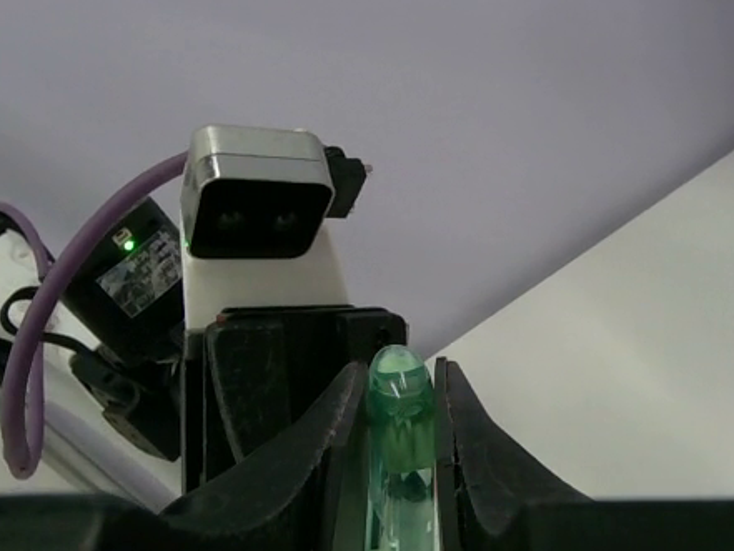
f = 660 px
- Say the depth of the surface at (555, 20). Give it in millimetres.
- 694 millimetres
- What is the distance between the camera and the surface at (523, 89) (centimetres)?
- 71.8 centimetres
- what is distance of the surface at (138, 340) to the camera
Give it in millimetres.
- 284 millimetres
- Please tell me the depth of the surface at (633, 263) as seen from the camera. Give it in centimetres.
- 68.0 centimetres
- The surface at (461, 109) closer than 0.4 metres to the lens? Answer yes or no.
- no
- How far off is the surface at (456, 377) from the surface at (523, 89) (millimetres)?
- 647 millimetres
